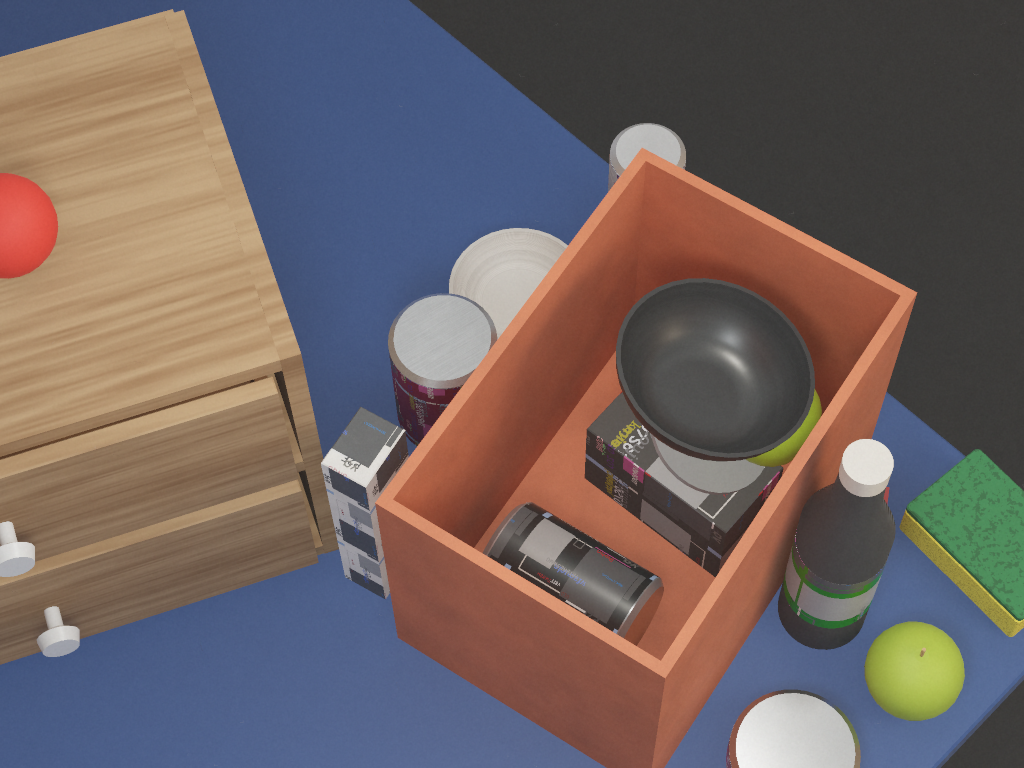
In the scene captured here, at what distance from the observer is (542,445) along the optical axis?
4.848ft

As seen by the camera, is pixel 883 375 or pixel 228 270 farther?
pixel 883 375

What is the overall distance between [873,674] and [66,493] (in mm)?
531

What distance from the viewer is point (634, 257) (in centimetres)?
144.0

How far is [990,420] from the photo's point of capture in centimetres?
226.4

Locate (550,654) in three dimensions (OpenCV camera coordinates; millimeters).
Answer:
(23, 164, 1265)

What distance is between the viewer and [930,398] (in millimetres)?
2278

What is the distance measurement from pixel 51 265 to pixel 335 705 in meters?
0.365

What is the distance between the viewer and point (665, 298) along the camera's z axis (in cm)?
132.8

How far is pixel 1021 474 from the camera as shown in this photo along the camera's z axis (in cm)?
223.4

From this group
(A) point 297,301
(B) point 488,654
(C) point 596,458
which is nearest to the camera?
(B) point 488,654

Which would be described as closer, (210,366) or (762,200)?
(210,366)

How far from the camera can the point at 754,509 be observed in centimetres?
139.9

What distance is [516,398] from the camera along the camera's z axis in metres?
1.358

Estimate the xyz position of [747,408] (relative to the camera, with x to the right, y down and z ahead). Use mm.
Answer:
(150, 16, 1333)

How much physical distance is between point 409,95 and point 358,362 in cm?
24.0

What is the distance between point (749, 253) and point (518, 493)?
249 millimetres

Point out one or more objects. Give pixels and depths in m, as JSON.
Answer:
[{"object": "can", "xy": [435, 356], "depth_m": 1.404}, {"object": "box", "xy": [358, 490], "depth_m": 1.290}]
